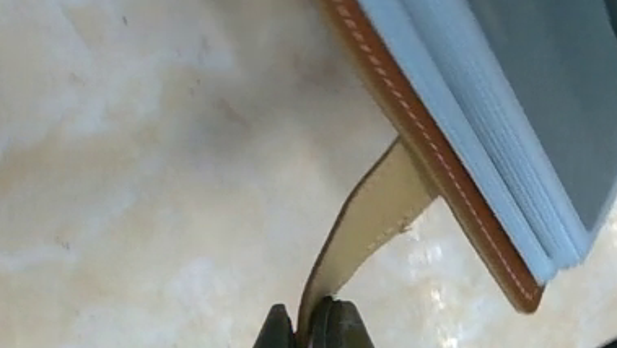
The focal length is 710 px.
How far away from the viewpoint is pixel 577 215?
0.543 ft

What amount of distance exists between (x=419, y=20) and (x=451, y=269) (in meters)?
0.119

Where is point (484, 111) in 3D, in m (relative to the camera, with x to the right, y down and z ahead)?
(0.036, -0.013, 0.145)

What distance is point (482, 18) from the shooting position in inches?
5.49

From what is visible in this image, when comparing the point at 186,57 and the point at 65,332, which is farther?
the point at 65,332

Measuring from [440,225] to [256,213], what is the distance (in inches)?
2.47

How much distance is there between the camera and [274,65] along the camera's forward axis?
0.578 feet

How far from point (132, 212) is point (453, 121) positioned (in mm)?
85

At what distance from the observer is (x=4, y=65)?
0.502 ft

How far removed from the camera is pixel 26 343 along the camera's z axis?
0.186 metres

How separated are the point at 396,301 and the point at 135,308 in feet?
0.281

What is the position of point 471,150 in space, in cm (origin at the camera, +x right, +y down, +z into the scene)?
(3.4, -0.5, 14.9)

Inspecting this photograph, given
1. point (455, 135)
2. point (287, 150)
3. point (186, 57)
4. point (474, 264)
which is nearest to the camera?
point (455, 135)

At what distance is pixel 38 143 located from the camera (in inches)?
6.43

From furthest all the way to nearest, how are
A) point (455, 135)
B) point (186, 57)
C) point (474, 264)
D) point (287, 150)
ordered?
point (474, 264) > point (287, 150) > point (186, 57) > point (455, 135)

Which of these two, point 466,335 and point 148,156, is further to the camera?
point 466,335

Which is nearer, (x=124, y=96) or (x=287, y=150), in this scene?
(x=124, y=96)

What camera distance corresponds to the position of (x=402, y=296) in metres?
0.231

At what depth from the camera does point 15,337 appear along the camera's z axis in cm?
18.4

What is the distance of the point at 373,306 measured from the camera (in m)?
0.228

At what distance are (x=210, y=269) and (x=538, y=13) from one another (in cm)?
10.8

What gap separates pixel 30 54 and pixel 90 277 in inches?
2.40

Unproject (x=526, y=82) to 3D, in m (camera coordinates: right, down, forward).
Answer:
(0.046, -0.019, 0.149)
